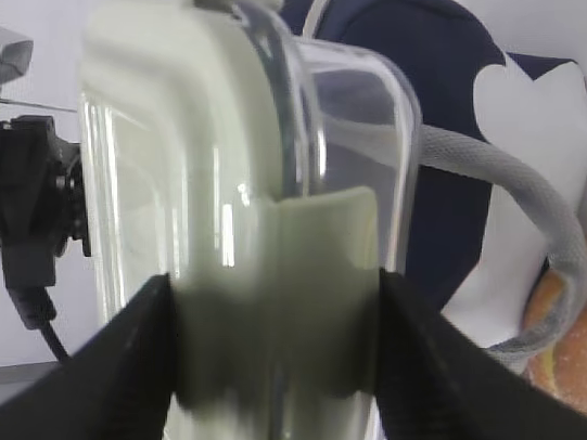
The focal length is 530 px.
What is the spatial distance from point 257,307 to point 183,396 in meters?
0.03

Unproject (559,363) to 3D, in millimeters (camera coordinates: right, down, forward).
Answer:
(132, 71, 274)

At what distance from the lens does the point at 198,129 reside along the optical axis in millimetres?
91

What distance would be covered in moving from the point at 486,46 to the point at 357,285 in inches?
7.50

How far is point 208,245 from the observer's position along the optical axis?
0.311 ft

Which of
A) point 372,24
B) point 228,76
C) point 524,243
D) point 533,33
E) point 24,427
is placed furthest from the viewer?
point 533,33

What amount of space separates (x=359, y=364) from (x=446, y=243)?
14.3 centimetres

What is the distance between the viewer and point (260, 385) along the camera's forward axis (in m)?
0.10

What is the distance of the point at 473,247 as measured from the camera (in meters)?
0.24

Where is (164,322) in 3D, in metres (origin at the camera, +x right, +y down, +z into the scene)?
(-0.024, 0.019, 0.101)

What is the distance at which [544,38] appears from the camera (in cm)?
35.2

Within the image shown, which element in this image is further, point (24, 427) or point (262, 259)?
point (262, 259)

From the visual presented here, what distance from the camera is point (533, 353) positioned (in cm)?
22.7

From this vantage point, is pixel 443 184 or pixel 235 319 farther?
pixel 443 184

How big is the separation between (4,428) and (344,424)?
0.06 metres

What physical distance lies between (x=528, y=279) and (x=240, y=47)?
246 millimetres

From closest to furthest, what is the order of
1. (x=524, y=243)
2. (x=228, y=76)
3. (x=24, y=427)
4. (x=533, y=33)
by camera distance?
1. (x=24, y=427)
2. (x=228, y=76)
3. (x=524, y=243)
4. (x=533, y=33)

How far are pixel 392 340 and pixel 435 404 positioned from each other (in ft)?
0.07

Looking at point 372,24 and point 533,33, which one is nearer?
point 372,24

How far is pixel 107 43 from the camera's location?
0.12m

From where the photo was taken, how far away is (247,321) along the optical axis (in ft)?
0.31

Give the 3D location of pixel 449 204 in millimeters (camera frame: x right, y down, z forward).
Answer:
(67, -7, 230)

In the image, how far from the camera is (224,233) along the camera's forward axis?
0.09 metres
